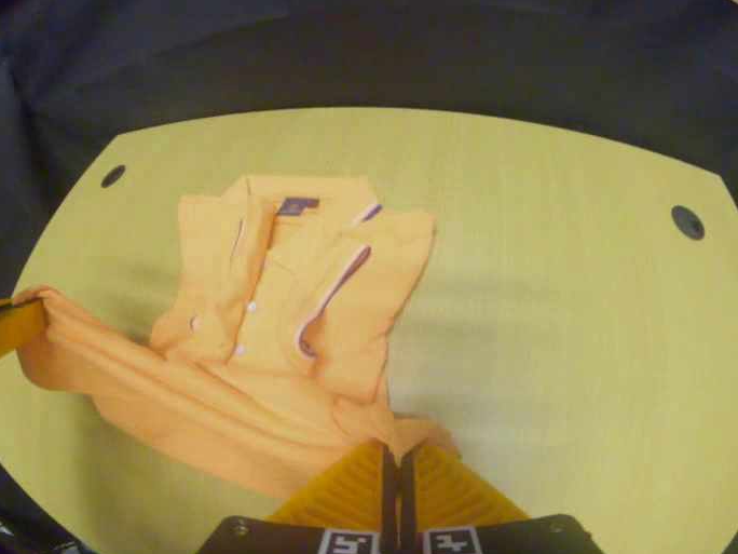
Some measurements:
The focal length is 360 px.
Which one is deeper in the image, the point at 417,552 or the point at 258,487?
point at 258,487
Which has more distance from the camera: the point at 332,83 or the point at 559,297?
point at 332,83
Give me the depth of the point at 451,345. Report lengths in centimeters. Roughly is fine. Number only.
27
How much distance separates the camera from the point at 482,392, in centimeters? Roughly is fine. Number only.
24
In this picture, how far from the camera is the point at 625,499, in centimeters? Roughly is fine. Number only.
17
